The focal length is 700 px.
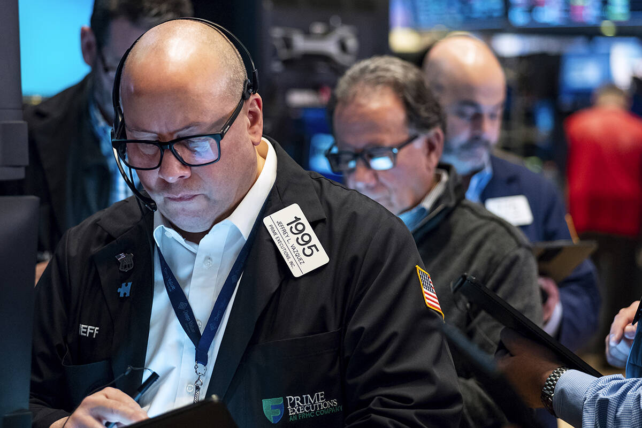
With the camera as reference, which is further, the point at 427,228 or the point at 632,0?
the point at 632,0

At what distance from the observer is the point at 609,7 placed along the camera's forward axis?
6.49 metres

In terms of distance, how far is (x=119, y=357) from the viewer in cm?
162

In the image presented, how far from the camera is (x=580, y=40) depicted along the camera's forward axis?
27.5 feet

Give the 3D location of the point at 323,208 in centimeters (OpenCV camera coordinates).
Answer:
(1, -1, 166)

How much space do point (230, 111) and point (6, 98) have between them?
447 mm

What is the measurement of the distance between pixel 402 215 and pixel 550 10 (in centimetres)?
499

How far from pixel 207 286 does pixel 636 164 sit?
5452 mm

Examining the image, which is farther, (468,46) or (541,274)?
(468,46)

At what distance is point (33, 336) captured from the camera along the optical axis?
1.68m

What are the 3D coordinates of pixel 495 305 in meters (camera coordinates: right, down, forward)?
(0.41, 0.22, 1.64)

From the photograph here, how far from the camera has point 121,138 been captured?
5.26ft

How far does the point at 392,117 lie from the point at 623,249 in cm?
457

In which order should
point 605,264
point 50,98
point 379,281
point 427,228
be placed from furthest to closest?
point 605,264 > point 50,98 > point 427,228 > point 379,281

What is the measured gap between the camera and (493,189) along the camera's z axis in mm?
3061

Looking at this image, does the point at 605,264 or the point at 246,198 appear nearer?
the point at 246,198

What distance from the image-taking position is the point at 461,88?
9.94 feet

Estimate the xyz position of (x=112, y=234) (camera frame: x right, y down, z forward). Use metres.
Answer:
(-0.52, 0.05, 1.74)

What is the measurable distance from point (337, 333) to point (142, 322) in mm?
465

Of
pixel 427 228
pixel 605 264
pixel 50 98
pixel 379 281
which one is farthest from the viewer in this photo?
pixel 605 264

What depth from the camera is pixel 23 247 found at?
1334 mm

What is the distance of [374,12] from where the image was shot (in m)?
5.69

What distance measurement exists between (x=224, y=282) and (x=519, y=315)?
674 mm
